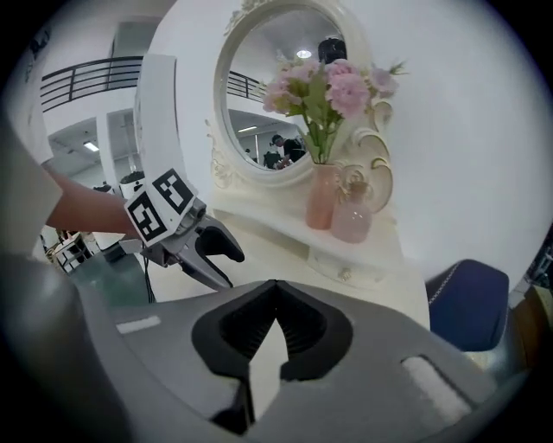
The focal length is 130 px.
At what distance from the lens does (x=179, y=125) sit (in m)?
0.68

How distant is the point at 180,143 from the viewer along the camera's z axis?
0.76m

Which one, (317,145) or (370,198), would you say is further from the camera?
(370,198)

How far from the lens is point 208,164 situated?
0.57 meters

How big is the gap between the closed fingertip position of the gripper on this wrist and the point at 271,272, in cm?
18.9

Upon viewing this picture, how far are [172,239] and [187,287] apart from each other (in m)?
0.17

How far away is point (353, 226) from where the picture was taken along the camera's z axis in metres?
0.21

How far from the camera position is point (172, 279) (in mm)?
255

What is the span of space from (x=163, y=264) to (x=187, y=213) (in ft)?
0.28

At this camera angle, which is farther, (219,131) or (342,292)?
(219,131)

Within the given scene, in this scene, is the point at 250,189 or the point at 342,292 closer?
the point at 342,292

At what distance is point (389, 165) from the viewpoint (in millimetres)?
199

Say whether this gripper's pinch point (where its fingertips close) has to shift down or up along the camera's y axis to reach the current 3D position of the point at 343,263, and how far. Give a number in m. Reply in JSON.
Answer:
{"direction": "down", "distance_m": 0.035}

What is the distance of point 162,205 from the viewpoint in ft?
0.39

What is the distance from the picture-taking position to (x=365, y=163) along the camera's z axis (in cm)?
22.4

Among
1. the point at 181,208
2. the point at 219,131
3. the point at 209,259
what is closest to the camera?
the point at 181,208

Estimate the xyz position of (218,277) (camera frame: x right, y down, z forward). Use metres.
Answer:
(-0.085, 0.089, 0.172)

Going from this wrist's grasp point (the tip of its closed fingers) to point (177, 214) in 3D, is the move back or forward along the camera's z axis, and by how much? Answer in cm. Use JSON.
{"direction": "forward", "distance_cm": 2.8}

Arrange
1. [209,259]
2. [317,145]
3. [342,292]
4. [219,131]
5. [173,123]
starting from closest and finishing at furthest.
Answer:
[317,145], [342,292], [209,259], [219,131], [173,123]

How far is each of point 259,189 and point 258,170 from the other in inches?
2.35

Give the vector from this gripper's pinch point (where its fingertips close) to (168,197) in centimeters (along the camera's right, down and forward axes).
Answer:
(-12.1, -7.5, 2.1)

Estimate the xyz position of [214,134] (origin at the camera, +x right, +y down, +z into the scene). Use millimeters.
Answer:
(-242, -322, 436)

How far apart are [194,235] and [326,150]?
0.805 ft

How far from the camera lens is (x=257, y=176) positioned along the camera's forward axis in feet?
1.31

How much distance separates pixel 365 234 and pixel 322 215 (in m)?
0.09

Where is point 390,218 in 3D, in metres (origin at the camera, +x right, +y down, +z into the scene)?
(0.254, 0.004, 0.235)

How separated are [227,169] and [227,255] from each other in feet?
1.23
